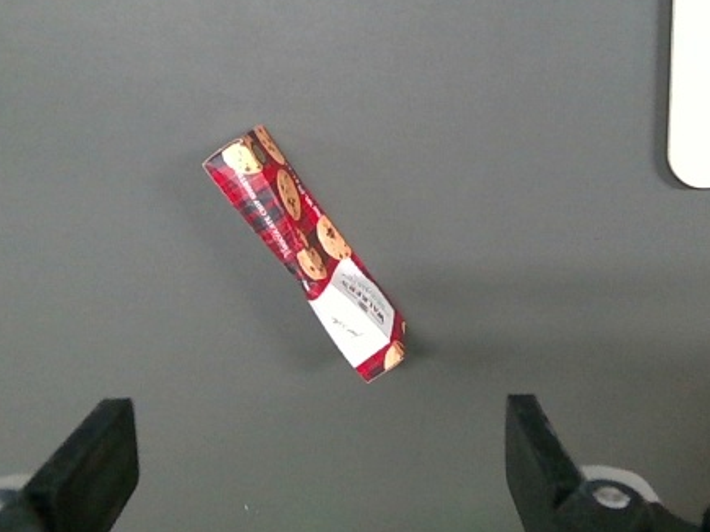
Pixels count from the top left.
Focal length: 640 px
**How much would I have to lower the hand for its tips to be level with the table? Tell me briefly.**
The tool tip's height over the table is 17.3 inches.

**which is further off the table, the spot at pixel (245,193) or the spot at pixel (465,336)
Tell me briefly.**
The one that's higher is the spot at pixel (245,193).

